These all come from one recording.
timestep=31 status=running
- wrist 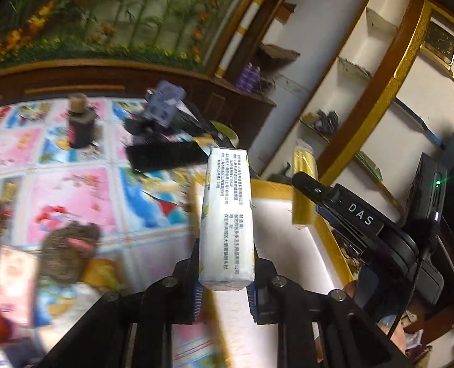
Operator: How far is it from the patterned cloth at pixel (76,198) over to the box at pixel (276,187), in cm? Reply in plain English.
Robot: About 32.8 centimetres.
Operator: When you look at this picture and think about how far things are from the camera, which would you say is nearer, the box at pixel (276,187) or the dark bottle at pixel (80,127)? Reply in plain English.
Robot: Going with the dark bottle.
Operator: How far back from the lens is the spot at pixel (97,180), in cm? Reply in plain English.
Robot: About 24.5 centimetres from the camera.
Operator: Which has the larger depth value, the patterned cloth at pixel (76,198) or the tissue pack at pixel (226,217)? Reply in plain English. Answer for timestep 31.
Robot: It's the patterned cloth.
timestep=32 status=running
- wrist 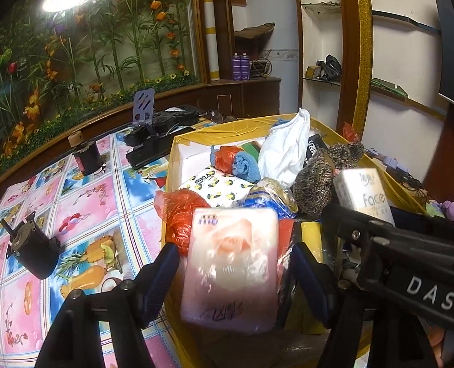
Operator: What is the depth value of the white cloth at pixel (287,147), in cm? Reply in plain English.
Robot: Depth: 21.0 centimetres.
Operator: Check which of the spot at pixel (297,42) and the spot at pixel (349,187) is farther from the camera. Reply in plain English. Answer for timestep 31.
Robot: The spot at pixel (297,42) is the farther one.
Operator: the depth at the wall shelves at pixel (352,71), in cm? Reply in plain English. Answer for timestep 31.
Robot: That's 92.7 centimetres.
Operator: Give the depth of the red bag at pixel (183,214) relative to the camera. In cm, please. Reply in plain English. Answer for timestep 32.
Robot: It's roughly 15.6 centimetres from the lens.
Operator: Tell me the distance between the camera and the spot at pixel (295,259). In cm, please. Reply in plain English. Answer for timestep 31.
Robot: Close to 28.1 centimetres.
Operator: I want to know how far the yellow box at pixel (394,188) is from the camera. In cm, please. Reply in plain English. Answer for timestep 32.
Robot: About 15.3 centimetres.
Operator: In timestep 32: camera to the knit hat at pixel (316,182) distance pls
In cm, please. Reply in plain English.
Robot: Roughly 14.1 centimetres from the viewpoint.
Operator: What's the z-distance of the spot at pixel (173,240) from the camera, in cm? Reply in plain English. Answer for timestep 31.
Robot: Roughly 23.6 centimetres.
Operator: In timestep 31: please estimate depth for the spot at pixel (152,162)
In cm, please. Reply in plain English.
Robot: About 31.6 centimetres.
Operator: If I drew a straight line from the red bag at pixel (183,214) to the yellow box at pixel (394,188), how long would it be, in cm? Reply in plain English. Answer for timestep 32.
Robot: ~21.9 centimetres
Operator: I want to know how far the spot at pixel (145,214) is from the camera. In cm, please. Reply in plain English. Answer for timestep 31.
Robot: It's about 24.4 centimetres away.
